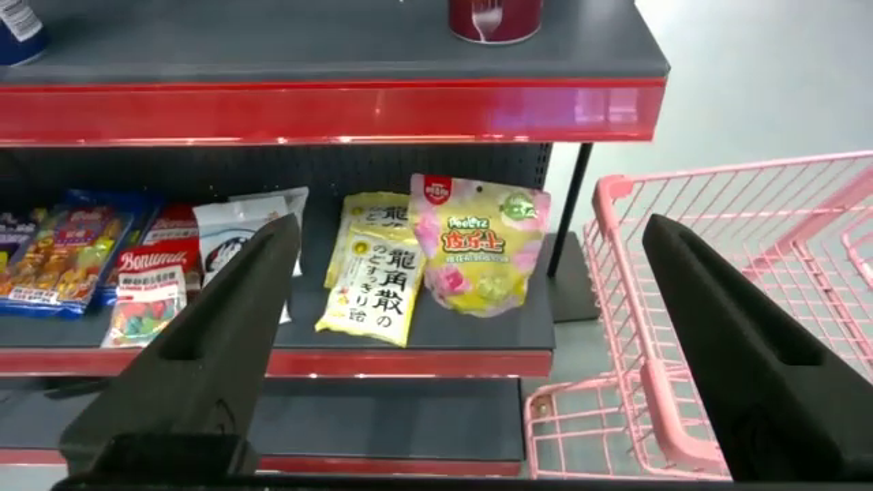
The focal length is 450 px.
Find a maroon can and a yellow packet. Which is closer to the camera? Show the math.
Maroon can: pixel (489, 25), depth ≈ 28.9 cm
Yellow packet: pixel (371, 299), depth ≈ 64.4 cm
Depths: 28.9 < 64.4
Closer: maroon can
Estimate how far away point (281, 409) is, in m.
0.98
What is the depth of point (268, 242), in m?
0.11
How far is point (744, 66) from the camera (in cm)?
193.8
